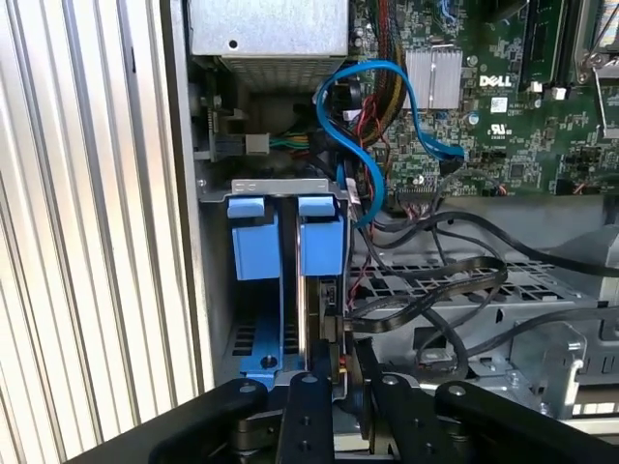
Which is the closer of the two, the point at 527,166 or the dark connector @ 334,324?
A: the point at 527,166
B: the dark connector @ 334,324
B
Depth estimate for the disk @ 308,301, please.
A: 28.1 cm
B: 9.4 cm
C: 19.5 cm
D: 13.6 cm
C
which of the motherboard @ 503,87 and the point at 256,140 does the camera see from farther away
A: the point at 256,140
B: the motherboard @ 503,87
B
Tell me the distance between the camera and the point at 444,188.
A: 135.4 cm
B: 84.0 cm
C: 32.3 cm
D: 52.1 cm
C
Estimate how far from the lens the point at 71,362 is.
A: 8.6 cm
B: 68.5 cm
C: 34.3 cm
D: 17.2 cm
C
